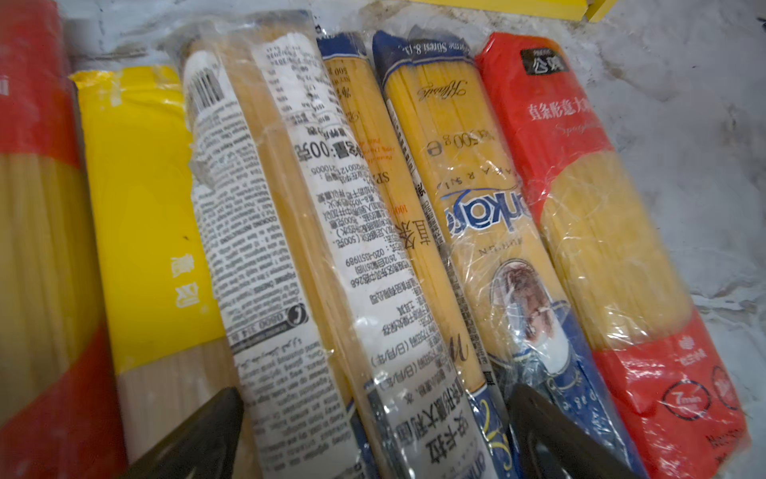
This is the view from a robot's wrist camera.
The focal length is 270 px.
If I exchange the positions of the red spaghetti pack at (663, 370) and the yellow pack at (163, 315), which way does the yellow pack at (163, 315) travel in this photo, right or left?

right

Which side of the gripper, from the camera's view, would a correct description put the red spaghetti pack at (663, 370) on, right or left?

right

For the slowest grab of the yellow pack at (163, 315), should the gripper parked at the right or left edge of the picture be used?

right

